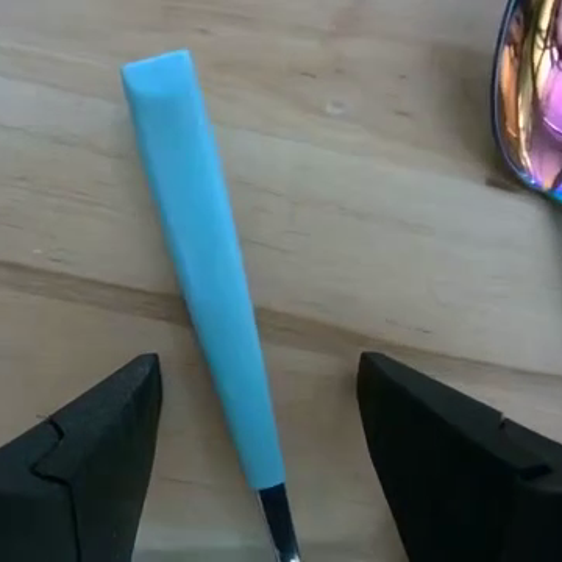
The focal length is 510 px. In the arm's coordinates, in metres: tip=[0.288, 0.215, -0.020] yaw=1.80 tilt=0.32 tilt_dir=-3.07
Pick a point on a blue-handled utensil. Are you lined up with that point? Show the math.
Blue-handled utensil: at (199, 267)
Going straight down, the gripper lands at: (261, 374)
Error right in the image ~ -0.014 m
Error up in the image ~ 0.023 m
Image right, in the arm's axes = (cos(yaw), sin(yaw)) = (cos(1.80), sin(1.80)) = (-0.227, 0.974)
Image up, in the arm's axes = (-sin(yaw), cos(yaw)) = (-0.974, -0.227)
Move = error right * image right + error up * image up = -0.014 * (-0.227, 0.974) + 0.023 * (-0.974, -0.227) = (-0.019, -0.019) m
Target = tip + move = (0.288, 0.215) + (-0.019, -0.019) = (0.269, 0.196) m
Distance to move = sqrt((-0.019)**2 + (-0.019)**2) = 0.027 m
Lined up (within 0.02 m)? 0.027 >= 0.02, so no
